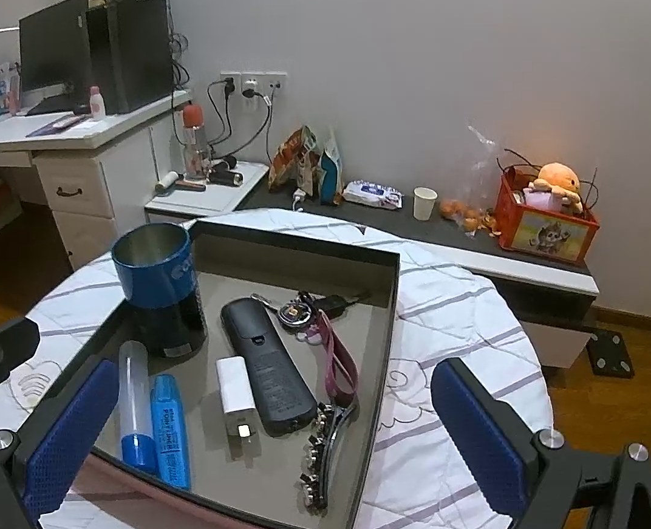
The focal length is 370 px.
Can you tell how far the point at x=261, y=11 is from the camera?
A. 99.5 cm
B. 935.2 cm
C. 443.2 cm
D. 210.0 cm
A.
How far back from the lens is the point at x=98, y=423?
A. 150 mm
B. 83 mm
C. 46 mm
B.
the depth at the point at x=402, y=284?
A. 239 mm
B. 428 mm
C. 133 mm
B.
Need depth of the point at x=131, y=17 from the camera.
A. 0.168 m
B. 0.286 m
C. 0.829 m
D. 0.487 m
C.
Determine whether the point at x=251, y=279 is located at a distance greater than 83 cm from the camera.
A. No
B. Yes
A.
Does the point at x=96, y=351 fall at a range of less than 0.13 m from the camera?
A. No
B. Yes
A.
